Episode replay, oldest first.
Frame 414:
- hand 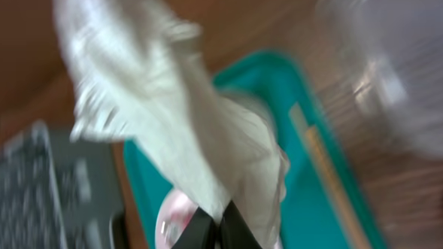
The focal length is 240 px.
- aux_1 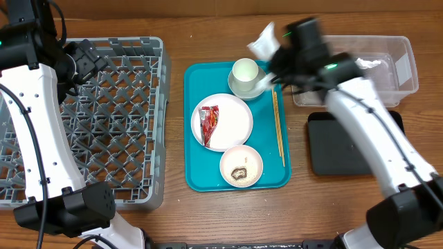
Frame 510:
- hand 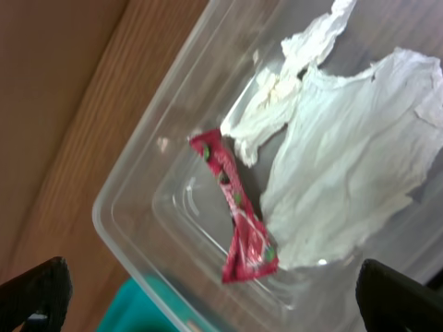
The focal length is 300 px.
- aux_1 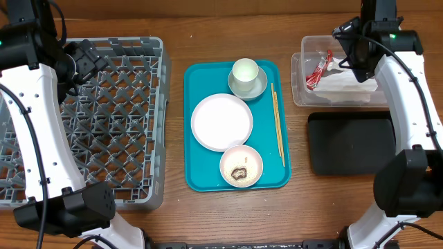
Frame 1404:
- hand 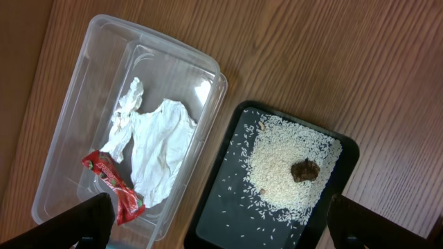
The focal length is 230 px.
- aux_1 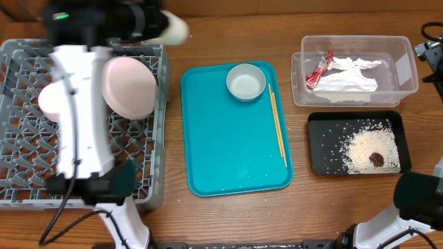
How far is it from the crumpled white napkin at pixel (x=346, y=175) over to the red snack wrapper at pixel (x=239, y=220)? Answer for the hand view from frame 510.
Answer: About 94 millimeters, straight-line.
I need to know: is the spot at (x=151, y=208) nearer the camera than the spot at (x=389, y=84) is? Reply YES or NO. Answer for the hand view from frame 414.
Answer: NO.
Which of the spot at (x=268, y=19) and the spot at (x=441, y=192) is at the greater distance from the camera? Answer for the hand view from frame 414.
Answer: The spot at (x=268, y=19), by depth.
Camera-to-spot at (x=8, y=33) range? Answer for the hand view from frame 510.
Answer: About 275 millimeters.
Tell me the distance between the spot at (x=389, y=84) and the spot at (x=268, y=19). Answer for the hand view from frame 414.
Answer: Roughly 163 millimeters.
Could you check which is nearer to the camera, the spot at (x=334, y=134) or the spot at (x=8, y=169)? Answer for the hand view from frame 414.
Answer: The spot at (x=334, y=134).
